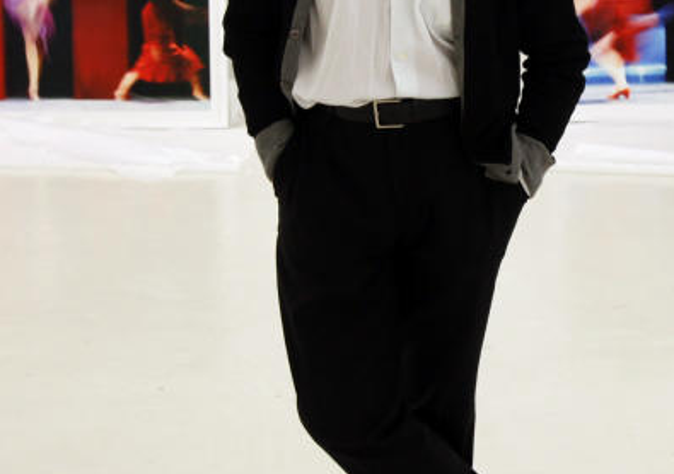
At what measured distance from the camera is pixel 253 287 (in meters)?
4.21

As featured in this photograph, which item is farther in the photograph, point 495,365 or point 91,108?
point 91,108

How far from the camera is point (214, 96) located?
6458mm

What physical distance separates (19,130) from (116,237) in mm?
1557

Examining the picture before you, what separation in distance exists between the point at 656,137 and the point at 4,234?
2.61 meters

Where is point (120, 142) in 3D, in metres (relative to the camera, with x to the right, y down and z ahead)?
(-0.81, -0.36, 6.02)

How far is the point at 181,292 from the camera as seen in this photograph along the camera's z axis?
418 cm

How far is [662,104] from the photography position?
6.44 m

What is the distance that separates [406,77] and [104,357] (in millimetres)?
1814

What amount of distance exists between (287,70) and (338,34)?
0.30 ft

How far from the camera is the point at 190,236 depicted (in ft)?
15.6

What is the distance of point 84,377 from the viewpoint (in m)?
3.56

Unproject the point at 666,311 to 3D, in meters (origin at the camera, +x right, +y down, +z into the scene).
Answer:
(0.82, 0.18, 3.97)

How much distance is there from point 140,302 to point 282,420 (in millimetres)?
928

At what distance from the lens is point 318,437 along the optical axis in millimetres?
2164

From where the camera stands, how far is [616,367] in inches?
141

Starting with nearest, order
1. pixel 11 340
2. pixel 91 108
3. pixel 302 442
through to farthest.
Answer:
1. pixel 302 442
2. pixel 11 340
3. pixel 91 108

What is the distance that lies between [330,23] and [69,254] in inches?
103

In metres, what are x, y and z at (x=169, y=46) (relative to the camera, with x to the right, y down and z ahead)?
(-0.68, -0.77, 6.50)

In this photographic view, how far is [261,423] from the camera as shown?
326cm

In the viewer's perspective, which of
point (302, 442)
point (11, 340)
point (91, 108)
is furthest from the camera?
point (91, 108)

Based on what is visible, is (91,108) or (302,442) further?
(91,108)
